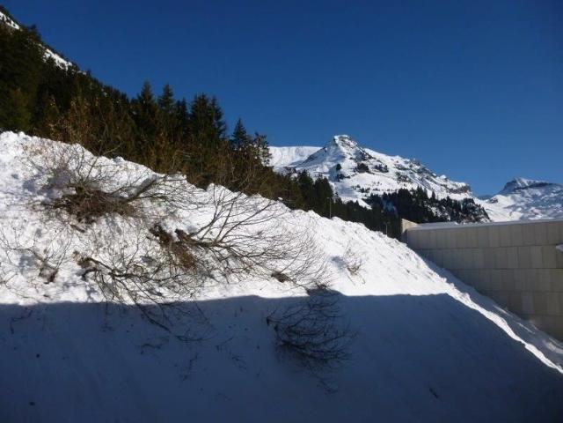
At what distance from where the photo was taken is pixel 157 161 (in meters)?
12.8

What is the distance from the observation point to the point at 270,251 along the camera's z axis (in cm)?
758

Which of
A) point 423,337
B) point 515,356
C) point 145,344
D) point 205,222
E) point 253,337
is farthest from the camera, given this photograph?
point 515,356

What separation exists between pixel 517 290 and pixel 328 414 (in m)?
13.2

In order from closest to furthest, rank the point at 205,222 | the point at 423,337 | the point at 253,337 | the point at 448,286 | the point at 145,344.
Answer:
1. the point at 145,344
2. the point at 253,337
3. the point at 205,222
4. the point at 423,337
5. the point at 448,286

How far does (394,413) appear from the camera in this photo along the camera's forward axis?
5.95m

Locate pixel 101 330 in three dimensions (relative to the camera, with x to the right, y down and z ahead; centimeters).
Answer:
(-197, 130, 454)

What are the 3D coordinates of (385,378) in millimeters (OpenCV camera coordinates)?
(1669, 2668, 6641)

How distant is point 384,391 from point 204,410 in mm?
3141

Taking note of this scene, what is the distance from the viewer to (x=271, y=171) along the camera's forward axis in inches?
395

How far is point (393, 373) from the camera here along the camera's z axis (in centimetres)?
691

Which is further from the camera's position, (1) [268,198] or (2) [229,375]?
(1) [268,198]

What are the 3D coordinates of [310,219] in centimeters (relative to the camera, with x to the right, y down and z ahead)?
(79, 22, 1116)

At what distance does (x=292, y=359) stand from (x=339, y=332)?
153 cm

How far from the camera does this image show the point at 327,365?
6086 mm

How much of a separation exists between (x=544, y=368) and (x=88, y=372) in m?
11.4

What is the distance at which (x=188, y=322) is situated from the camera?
5.32 meters

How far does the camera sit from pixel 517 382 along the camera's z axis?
30.5 ft

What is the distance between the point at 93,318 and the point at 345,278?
5.74 metres

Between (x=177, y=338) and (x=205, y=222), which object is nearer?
(x=177, y=338)

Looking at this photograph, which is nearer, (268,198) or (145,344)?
(145,344)

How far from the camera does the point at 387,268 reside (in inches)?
464

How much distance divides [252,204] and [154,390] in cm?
461
